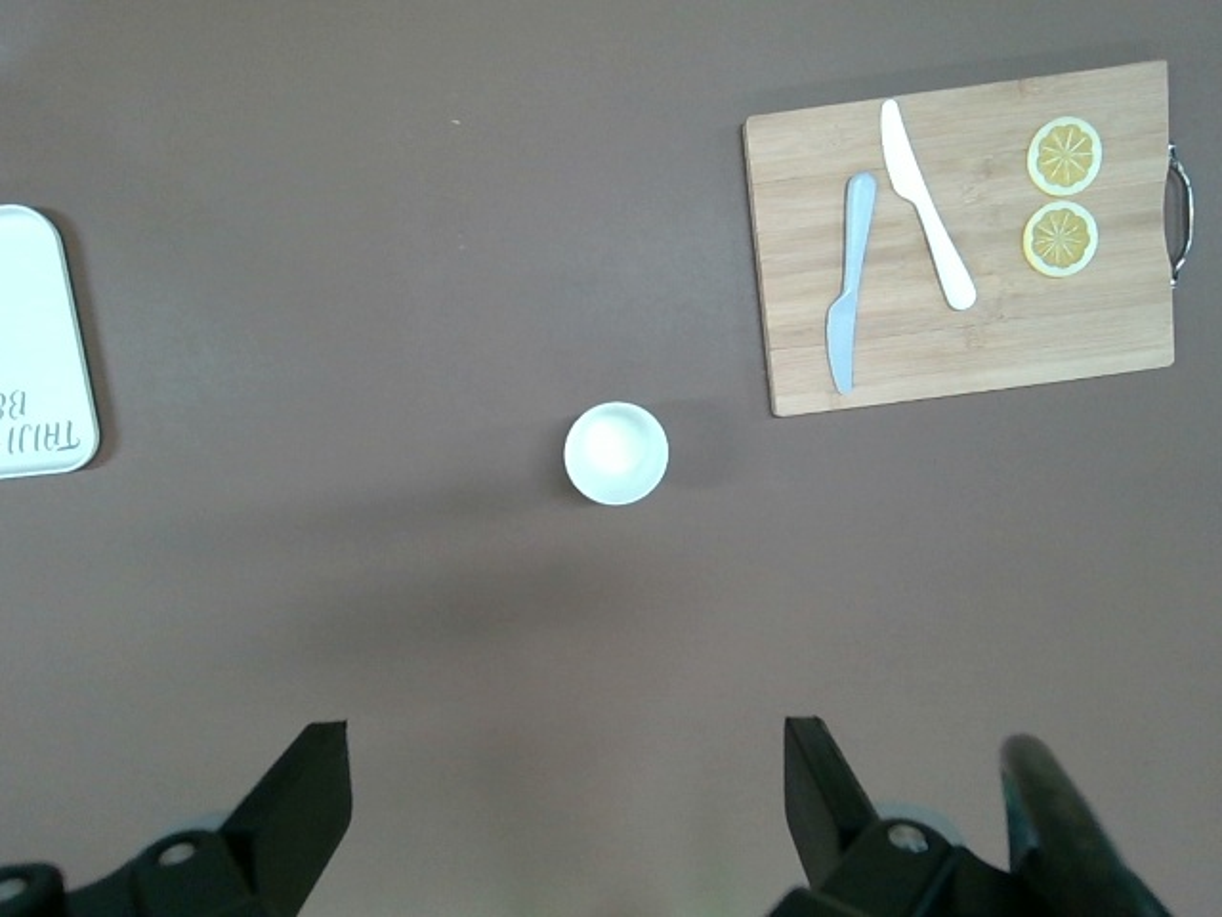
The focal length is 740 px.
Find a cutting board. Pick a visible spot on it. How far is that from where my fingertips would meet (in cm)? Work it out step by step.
Where the fingertips would meet: at (566, 730), depth ≈ 16.4 cm
Cutting board: at (1037, 329), depth ≈ 60.4 cm
Forward = object depth - fingertip depth = 60.4 - 16.4 = 44.0 cm
Right of the fingertips ≈ 35.9 cm
Down from the fingertips ≈ -16.8 cm
Straight-line distance = sqrt(forward^2 + right^2 + down^2) = sqrt(44.0^2 + 35.9^2 + (-16.8)^2) = 59.2 cm
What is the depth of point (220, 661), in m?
0.65
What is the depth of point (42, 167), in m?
0.60
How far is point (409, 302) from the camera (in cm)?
61.3
